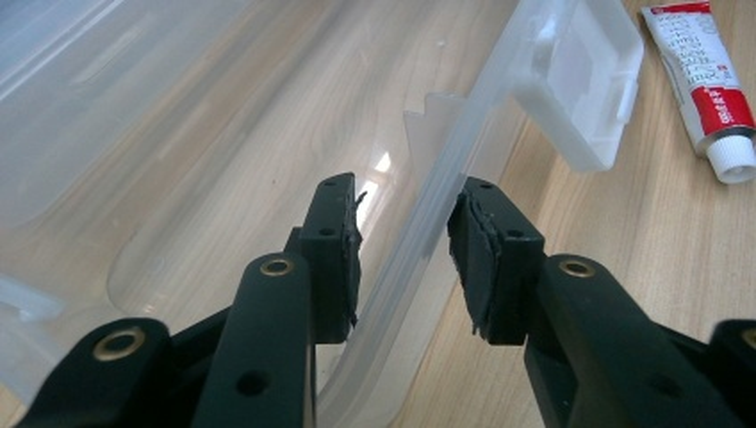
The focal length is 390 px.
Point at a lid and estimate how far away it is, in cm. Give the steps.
Location: (731, 154)
Opposite edges: (725, 137), (740, 181)
Size in the image = sqrt((740 - 725)**2 + (181 - 137)**2) = 46 px
True size ~ 2.0 cm
Depth = focal length * true size / size in the image = 390 * 2.0 / 46 = 17.0 cm
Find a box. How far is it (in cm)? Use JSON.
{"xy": [189, 106], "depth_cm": 26.9}
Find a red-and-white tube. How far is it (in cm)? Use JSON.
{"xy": [715, 111], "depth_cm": 17.5}
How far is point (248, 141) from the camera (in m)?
0.24
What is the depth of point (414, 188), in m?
0.20
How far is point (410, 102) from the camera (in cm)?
23.6
